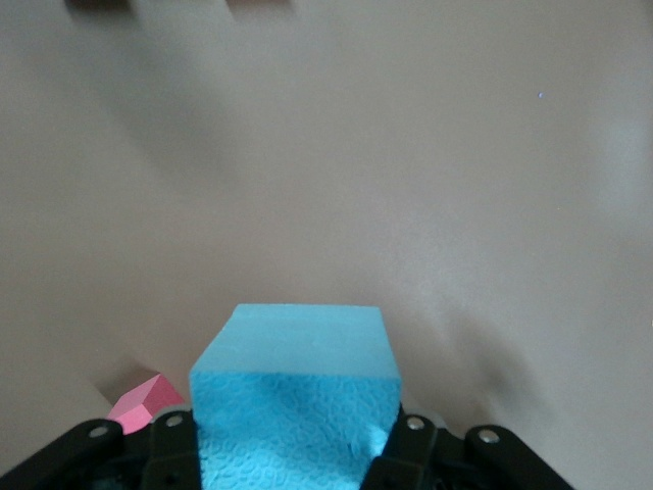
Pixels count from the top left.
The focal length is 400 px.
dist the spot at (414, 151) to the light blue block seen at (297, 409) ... 0.368 metres
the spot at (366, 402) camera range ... 0.105 metres
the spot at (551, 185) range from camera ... 0.448 metres
